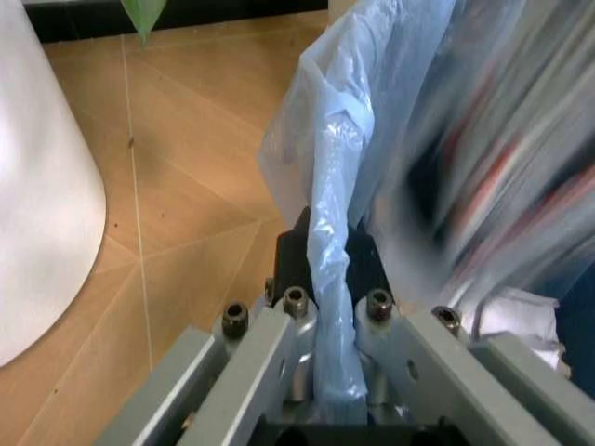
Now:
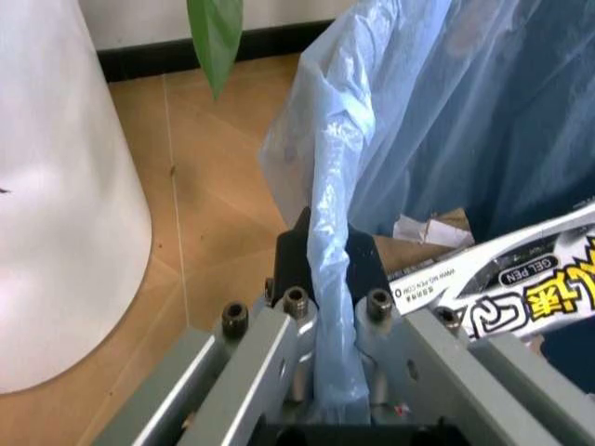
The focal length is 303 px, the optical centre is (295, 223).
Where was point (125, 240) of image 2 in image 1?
[68, 219]
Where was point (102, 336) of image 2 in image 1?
[46, 327]
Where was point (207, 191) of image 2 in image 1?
[170, 165]
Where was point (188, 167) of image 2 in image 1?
[149, 139]
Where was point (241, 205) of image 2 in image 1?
[207, 181]
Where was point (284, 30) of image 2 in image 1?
out of view
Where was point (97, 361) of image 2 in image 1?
[40, 355]
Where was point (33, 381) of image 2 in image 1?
out of view
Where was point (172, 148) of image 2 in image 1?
[131, 117]
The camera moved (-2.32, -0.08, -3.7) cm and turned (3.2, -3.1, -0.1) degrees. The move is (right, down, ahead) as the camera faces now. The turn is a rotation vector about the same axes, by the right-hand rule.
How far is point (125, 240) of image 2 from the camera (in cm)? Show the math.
Match in image 1: (68, 219)
Lens distortion: small
With the camera's turn undone = (68, 219) rotated by (-3.2, 3.1, 0.1) degrees = (92, 235)
Parallax in x = 92 - 125 = -33 px
Pixels from centre = 92 - 295 = -203 px
Depth = (focal length × move right - pixels from centre × move ahead) / parallax = (303 × (-2.32) - (-203) × (-3.7)) / (-33) = (-702.96 - 751.1) / (-33) = -1454.06 / (-33) = 44.1 cm
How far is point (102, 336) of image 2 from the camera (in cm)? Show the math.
Match in image 1: (46, 327)
Lens distortion: small, but non-square pixels can throw off triangulation
Depth by eye ≈ 44.9 cm
